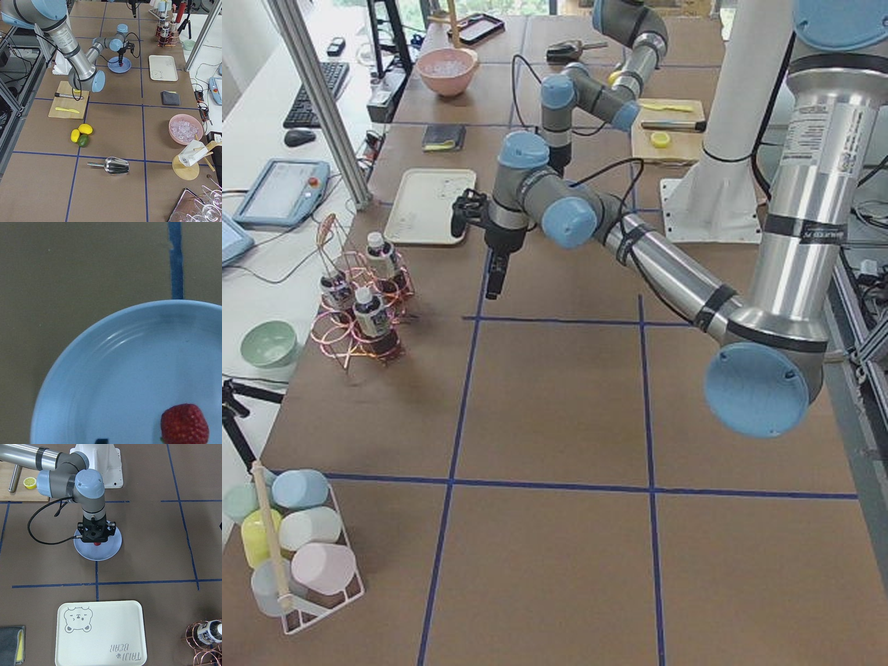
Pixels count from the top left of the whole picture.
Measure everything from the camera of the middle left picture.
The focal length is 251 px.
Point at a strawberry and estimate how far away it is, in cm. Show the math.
Position in the image: (184, 424)
Edge pixels: (161, 423), (207, 423)
Span in the image = 207 - 161 = 46 px
Physical span ≈ 3.3 cm
Distance from the camera = focal length * physical span / span in the image = 251 * 3.3 / 46 = 18.0 cm
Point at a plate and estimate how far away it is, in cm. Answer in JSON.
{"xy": [106, 362], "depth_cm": 18.4}
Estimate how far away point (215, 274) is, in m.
0.18
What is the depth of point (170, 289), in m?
0.19
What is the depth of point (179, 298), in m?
0.19
